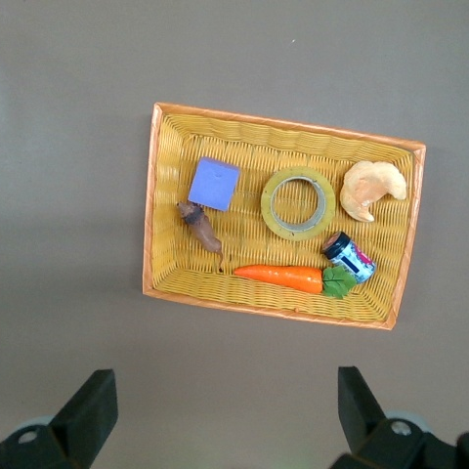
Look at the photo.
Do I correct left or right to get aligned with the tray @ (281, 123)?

Right, that's it.

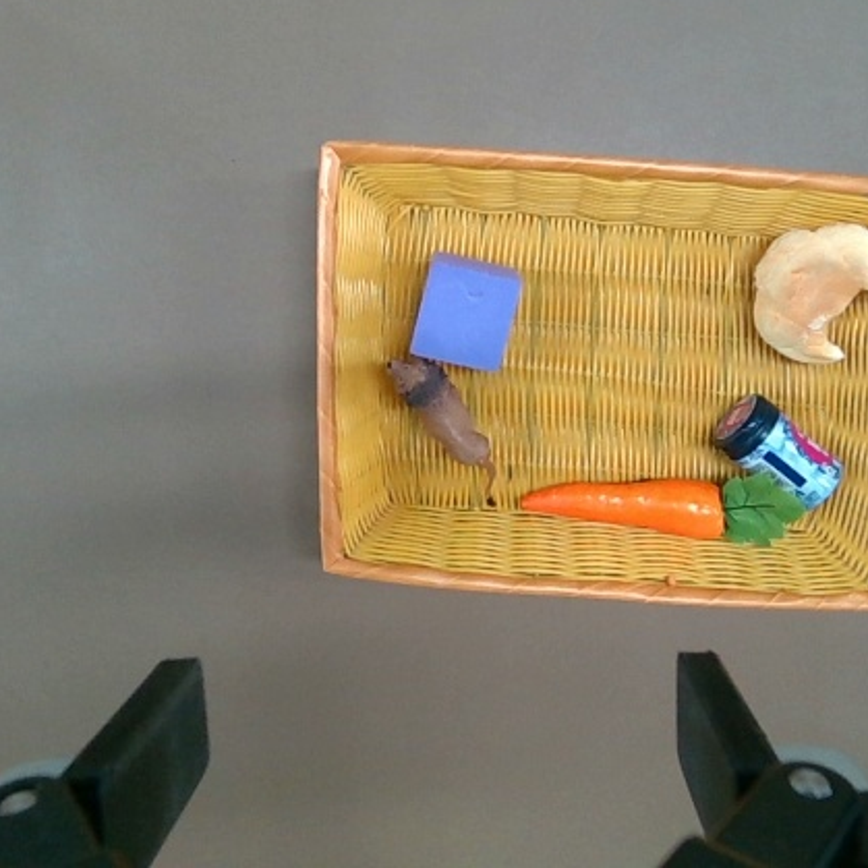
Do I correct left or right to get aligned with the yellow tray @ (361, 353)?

Left, that's it.

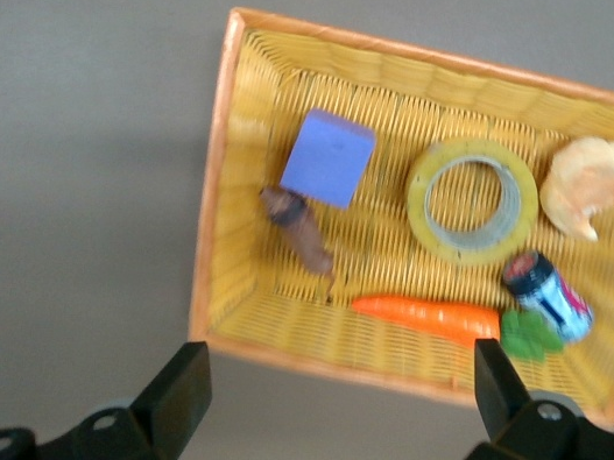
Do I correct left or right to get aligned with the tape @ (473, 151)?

Right, that's it.

